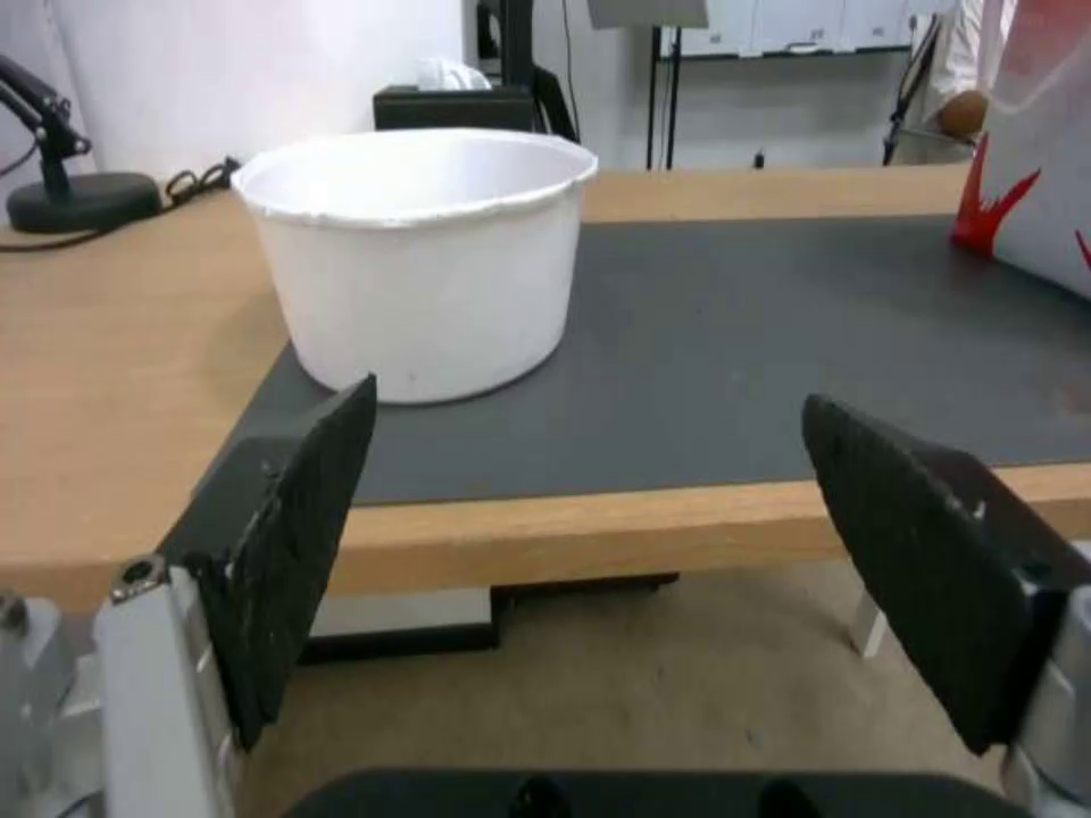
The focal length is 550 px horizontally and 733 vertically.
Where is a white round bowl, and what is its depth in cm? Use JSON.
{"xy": [415, 256], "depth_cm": 29.0}
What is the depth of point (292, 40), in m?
0.77
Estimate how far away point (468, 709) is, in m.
1.14
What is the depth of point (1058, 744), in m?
0.07
